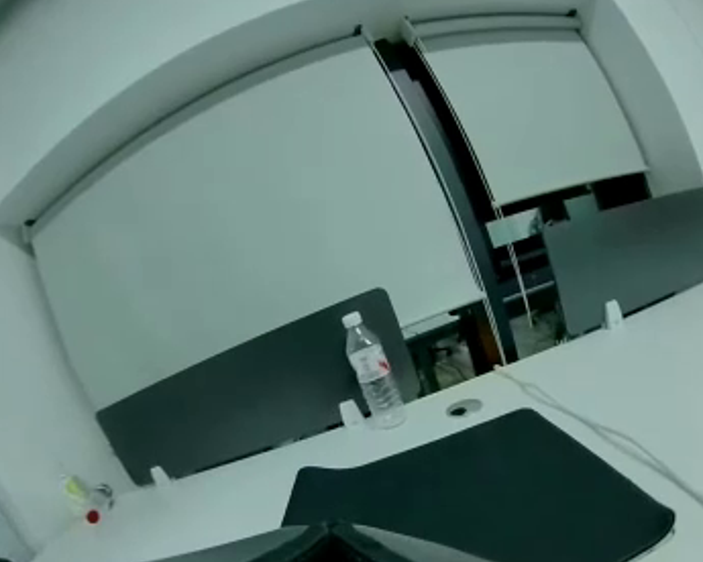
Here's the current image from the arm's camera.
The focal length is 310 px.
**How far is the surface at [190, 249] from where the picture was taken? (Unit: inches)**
31.7

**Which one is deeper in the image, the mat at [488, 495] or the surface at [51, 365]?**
surface at [51, 365]

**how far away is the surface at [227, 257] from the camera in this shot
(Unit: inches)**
31.7

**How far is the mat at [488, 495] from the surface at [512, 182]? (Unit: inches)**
34.9

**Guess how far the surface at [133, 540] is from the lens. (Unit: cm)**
36.0

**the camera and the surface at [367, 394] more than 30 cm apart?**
yes

